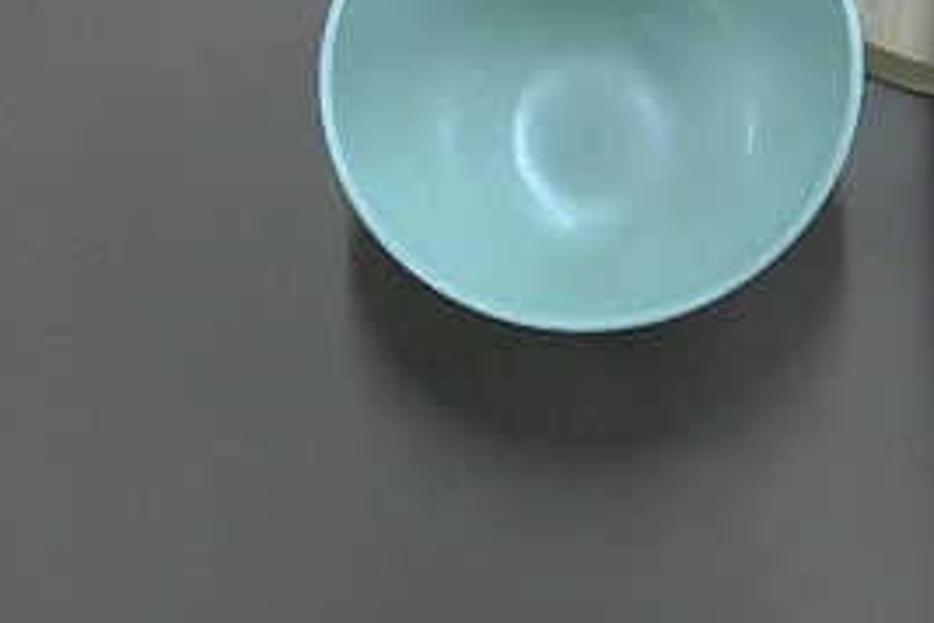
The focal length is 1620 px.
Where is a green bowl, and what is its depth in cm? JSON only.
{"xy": [592, 36], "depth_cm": 44.8}
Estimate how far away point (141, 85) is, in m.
0.464
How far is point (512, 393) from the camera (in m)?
0.436
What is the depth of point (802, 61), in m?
0.417
